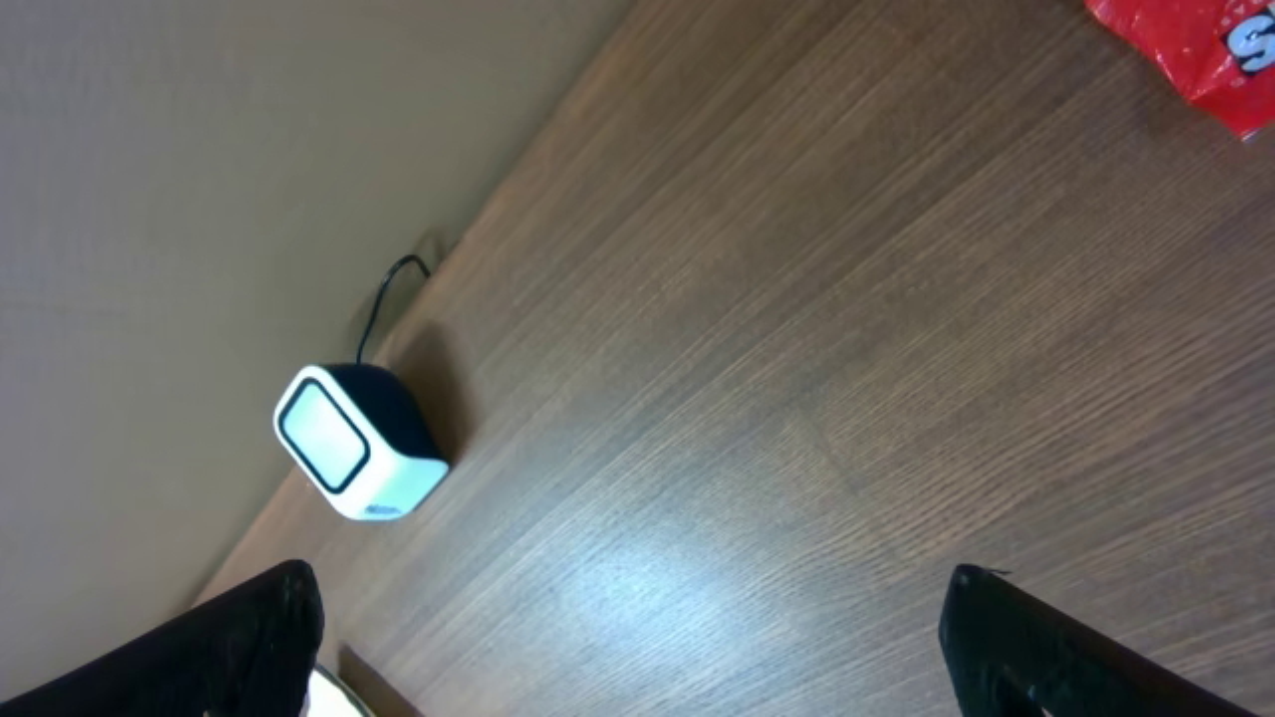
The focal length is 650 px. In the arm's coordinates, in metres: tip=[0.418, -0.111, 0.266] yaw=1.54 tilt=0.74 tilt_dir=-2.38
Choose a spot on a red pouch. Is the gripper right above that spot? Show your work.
Red pouch: at (1206, 38)
Where the gripper would land: (934, 457)
Offset right in the image ≈ 0.108 m
Offset up in the image ≈ 0.173 m
Image right, in the arm's axes = (cos(yaw), sin(yaw)) = (cos(1.54), sin(1.54)) = (0.031, 1.000)
Image up, in the arm's axes = (-sin(yaw), cos(yaw)) = (-1.000, 0.031)
Move = offset right × image right + offset up × image up = 0.108 × (0.031, 1.000) + 0.173 × (-1.000, 0.031) = (-0.170, 0.113) m
New position = tip + move = (0.418, -0.111) + (-0.170, 0.113) = (0.248, 0.002) m
Length of the move = √((-0.170)² + 0.113²) = 0.204 m
Lined up (within 0.02 m)? 0.204 ≥ 0.02, so no
